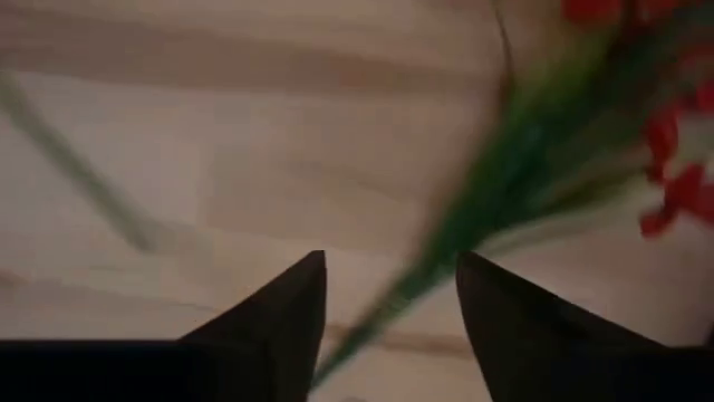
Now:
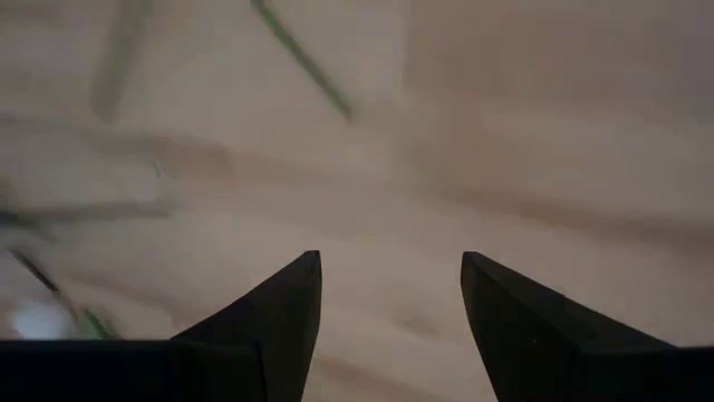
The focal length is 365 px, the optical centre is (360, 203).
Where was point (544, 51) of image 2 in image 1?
[329, 212]
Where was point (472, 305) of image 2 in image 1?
on the gripper
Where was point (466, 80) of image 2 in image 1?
[261, 234]
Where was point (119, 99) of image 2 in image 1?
out of view
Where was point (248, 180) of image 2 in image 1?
[39, 326]
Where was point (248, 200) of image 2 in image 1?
hidden
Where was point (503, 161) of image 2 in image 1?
hidden
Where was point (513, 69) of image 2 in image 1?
[303, 226]
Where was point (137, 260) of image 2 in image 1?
out of view
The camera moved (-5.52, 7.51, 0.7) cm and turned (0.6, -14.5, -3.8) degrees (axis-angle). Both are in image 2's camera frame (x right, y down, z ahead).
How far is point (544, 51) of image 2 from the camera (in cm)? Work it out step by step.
In image 1: (329, 212)
Lens distortion: small
Corrected for the turn = (329, 212) rotated by (-0.6, 14.5, 3.8) degrees = (421, 217)
Parallax in y = 217 - 51 = 166 px
Pixels from centre = 217 - 203 = 14 px
Depth = (focal length * move down - pixels from centre * move ahead) / parallax = (365 * 7.51 - 14 * 0.7) / 166 = (2741.15 - 9.8) / 166 = 2731.35 / 166 = 16.5 cm
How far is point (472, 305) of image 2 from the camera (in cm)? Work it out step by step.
In image 1: it moves with the camera, so can't triangulate
Estimated depth ≈ 9.6 cm
